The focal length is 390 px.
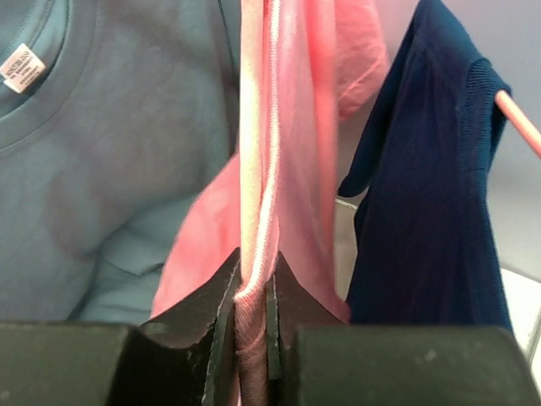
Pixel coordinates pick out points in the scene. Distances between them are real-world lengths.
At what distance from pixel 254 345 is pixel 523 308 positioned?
488 mm

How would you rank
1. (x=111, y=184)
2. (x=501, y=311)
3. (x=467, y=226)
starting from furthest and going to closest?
(x=111, y=184)
(x=467, y=226)
(x=501, y=311)

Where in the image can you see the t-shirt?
[314,168]

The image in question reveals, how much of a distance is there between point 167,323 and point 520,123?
0.125 metres

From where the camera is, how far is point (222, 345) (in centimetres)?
8.2

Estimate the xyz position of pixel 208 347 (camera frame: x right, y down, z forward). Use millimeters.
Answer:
(-12, 27, 71)

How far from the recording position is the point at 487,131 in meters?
0.145

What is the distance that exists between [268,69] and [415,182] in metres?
0.145

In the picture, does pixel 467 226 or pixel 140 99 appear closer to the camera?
pixel 467 226

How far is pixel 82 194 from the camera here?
358 millimetres

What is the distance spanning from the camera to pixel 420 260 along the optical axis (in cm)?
22.3

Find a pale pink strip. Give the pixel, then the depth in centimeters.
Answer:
(251, 89), 11.2 centimeters

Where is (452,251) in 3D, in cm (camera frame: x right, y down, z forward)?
(8.4, 2.2, 17.6)

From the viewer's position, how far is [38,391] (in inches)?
1.16

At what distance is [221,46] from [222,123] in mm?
86

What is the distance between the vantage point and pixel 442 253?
7.45 inches

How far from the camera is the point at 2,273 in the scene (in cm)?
33.0

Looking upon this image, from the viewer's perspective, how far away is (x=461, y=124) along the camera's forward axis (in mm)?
163

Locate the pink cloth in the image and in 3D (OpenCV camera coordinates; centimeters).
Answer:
[253,299], at (-0.4, 2.5, 9.9)

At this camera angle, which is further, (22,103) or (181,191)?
(181,191)
